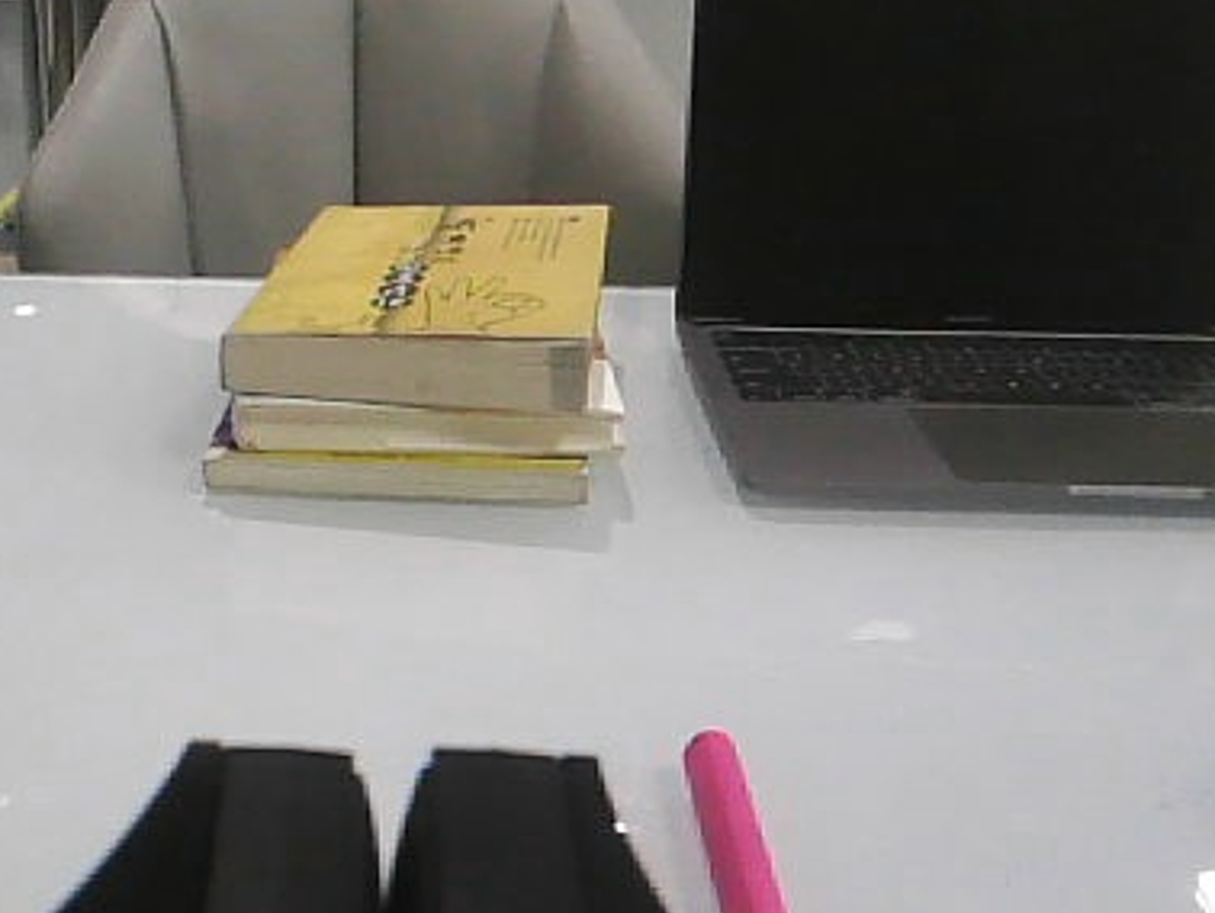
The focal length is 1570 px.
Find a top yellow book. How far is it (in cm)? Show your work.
Location: (413, 303)
Endpoints: (245, 308), (596, 308)
Size in the image = 596 - 245 = 351 px
Real size ≈ 14.4 cm
Distance = focal length × real size / size in the image = 1570 × 14.4 / 351 = 64.4 cm
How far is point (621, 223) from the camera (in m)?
1.09
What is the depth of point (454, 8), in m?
1.14
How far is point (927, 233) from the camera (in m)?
0.80
